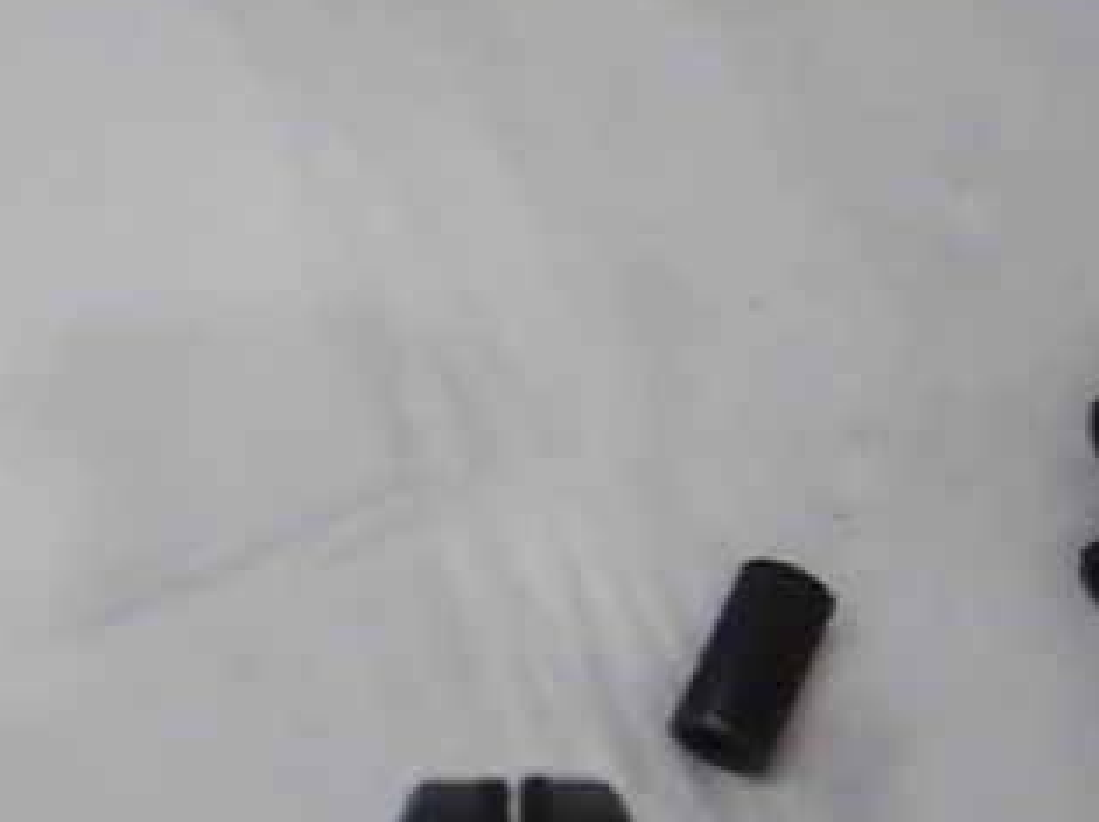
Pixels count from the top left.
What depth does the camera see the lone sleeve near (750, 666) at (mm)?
284
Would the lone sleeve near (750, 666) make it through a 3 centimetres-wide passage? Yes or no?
Yes.
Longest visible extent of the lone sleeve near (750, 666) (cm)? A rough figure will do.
4
